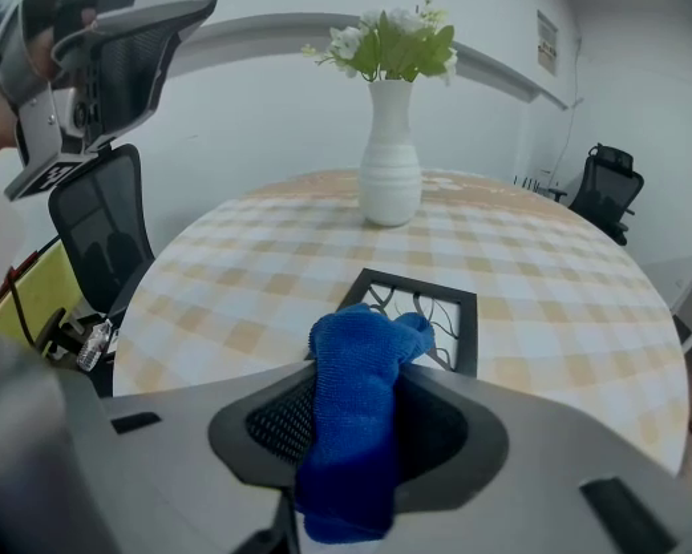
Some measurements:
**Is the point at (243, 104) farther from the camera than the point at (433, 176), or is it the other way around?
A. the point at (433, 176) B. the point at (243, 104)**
B.

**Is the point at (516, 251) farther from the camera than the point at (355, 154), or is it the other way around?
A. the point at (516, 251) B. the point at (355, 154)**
B.

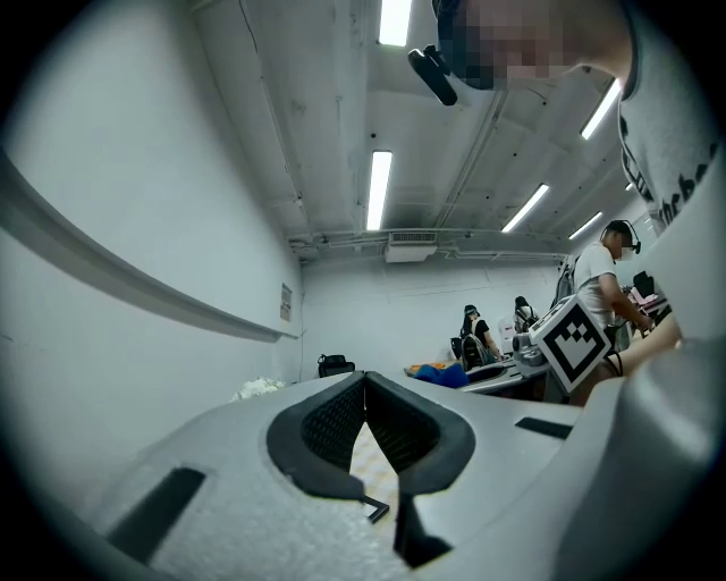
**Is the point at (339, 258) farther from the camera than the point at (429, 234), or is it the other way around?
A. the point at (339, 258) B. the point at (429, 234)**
A.

